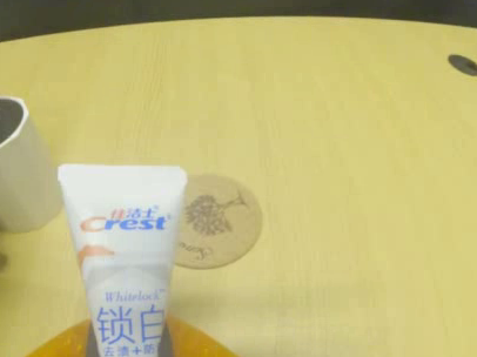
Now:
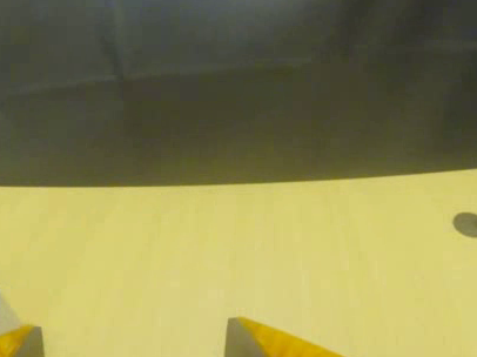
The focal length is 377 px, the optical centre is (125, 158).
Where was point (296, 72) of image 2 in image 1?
out of view
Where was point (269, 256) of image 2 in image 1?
[285, 76]
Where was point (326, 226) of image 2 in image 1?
[330, 54]
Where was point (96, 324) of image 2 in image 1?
[127, 146]
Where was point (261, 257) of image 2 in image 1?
[277, 77]
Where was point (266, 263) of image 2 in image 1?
[283, 82]
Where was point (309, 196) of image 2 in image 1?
[308, 33]
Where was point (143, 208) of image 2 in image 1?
[145, 46]
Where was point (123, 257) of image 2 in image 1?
[137, 86]
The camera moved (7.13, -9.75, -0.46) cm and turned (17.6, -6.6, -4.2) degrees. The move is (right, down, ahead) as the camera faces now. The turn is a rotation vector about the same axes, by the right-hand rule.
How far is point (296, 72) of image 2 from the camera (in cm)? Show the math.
Same point in image 1: out of view, so can't triangulate
Depth ≈ 49.3 cm
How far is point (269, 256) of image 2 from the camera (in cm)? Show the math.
Same point in image 1: (285, 76)
Lens distortion: too large to triangulate
Depth ≈ 39.9 cm
